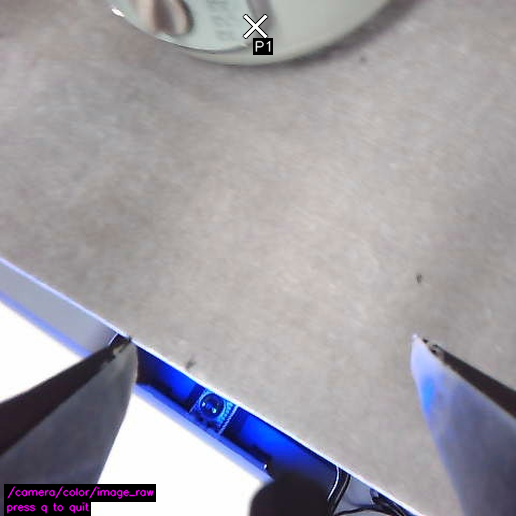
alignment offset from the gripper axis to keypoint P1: 16 mm left, then 96 mm up
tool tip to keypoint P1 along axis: 206 mm
